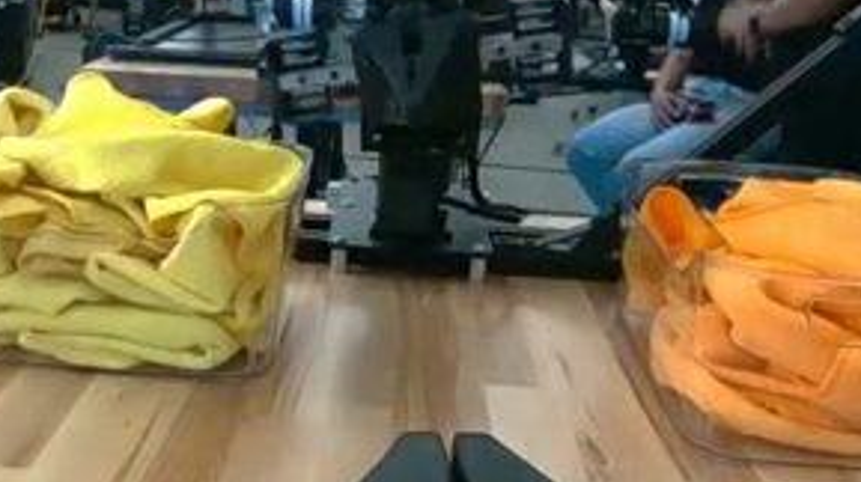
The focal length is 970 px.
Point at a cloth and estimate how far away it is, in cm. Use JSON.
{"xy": [814, 325], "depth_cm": 48.1}
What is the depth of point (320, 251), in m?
0.765
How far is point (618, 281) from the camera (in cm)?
75.9
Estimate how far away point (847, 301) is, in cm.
48.2
